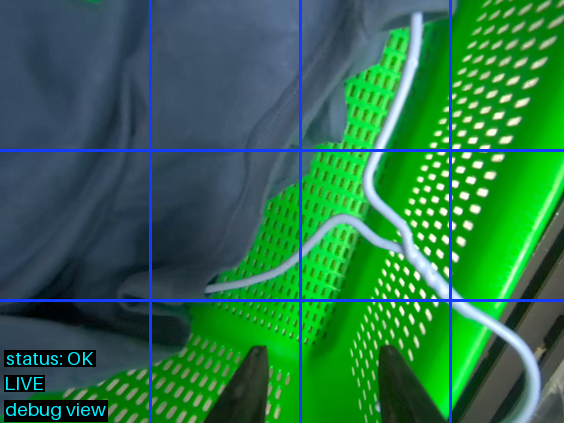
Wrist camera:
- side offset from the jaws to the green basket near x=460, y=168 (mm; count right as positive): +68
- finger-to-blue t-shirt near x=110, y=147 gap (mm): 139
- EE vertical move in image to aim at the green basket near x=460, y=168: up
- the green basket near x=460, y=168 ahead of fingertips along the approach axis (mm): 62
